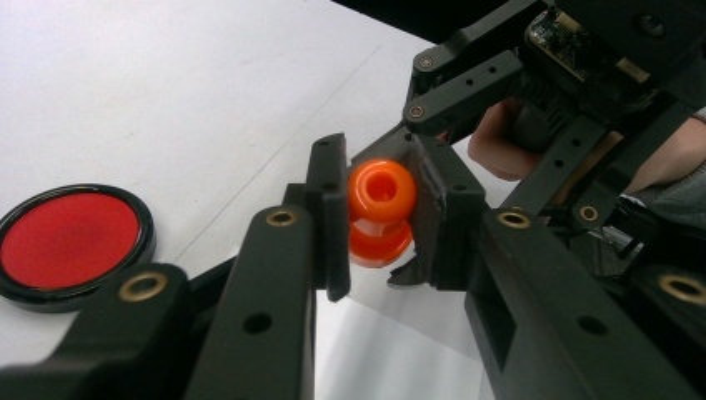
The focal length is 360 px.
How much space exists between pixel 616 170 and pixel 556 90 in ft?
0.122

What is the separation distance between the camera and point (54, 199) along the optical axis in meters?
0.183

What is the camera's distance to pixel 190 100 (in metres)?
0.275

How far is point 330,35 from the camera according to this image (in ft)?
1.295

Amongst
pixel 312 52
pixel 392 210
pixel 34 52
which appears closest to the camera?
pixel 392 210

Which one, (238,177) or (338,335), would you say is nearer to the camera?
(338,335)

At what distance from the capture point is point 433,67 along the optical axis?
0.146 meters

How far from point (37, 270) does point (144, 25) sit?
0.844 ft

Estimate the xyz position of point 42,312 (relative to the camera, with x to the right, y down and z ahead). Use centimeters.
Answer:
(-13.6, 5.0, 15.8)

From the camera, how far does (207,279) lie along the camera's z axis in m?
0.075

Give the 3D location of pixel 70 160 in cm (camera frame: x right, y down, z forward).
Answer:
(-16.8, -2.3, 21.4)

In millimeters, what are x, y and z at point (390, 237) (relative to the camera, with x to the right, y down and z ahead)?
(12, 11, 106)

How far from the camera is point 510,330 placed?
73 millimetres

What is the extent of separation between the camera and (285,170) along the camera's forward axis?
25.1 centimetres

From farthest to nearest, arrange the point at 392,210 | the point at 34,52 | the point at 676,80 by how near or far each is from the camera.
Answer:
the point at 34,52
the point at 676,80
the point at 392,210

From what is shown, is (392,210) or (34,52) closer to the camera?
(392,210)

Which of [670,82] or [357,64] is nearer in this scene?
[670,82]

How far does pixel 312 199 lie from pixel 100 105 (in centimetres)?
24.4

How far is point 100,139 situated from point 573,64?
0.859ft

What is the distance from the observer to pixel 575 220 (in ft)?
0.395

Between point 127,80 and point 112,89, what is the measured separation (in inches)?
0.55

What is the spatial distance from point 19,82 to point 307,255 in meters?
0.298

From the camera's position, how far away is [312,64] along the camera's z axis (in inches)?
13.79
